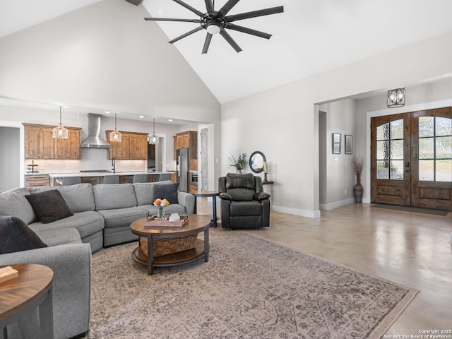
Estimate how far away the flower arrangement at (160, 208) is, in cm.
296.5
